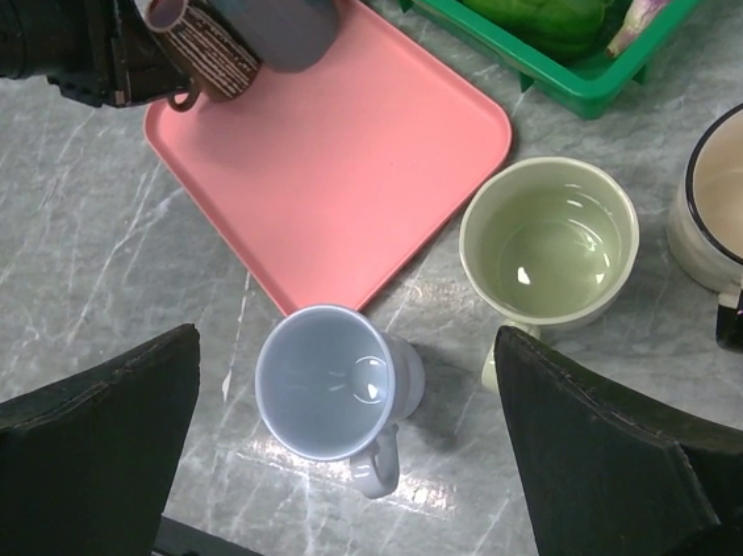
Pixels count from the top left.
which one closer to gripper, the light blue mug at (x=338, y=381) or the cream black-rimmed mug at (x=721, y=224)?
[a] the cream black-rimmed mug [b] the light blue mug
[b] the light blue mug
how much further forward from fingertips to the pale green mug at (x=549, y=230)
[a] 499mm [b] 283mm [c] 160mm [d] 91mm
[c] 160mm
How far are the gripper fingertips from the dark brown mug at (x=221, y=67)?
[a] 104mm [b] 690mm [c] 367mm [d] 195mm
[c] 367mm
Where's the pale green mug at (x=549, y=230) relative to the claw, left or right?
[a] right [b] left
[a] right
